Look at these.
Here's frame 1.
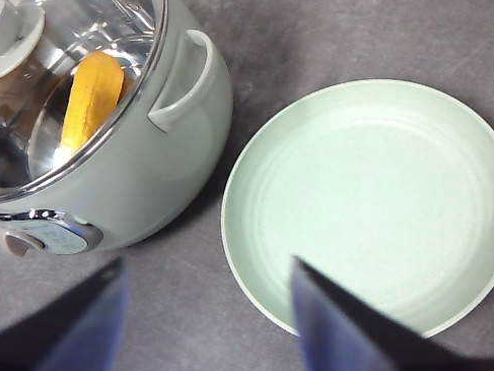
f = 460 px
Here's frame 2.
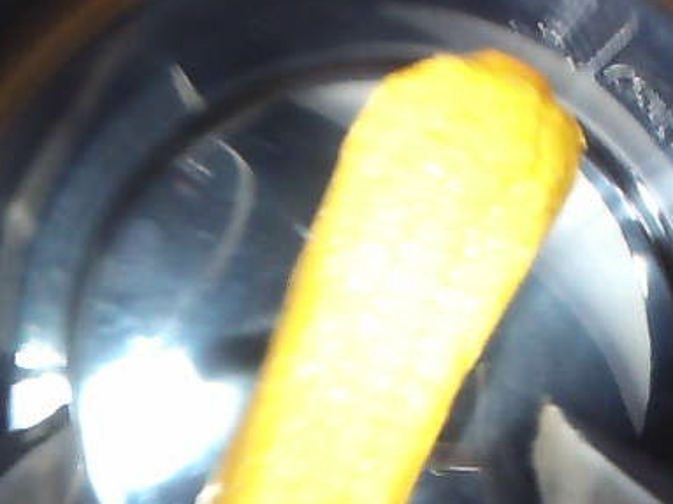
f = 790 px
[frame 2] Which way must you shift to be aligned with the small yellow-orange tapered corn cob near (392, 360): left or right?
Right
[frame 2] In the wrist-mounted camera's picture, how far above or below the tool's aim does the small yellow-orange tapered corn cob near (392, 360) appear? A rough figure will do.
Up: 16 mm
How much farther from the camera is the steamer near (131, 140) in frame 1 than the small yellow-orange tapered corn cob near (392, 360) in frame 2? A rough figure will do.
195 mm
